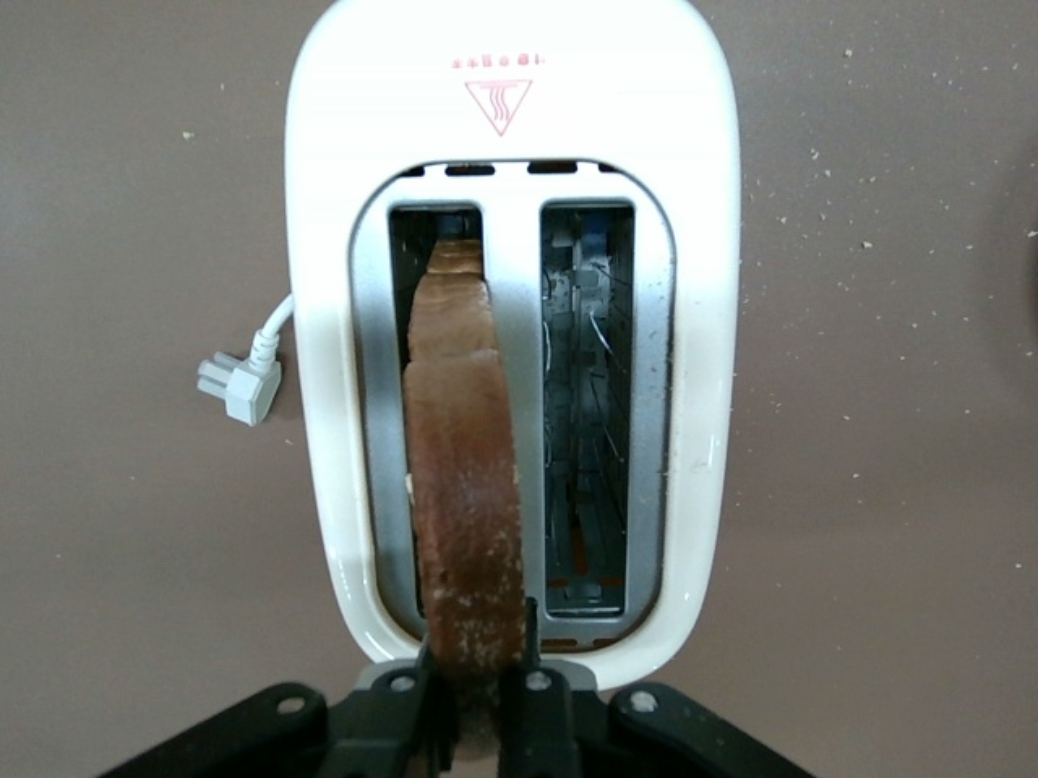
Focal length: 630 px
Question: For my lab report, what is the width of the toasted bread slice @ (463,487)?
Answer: It measures about 1.9 centimeters.

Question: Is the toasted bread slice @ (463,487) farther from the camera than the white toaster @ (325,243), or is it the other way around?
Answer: Looks like the white toaster.

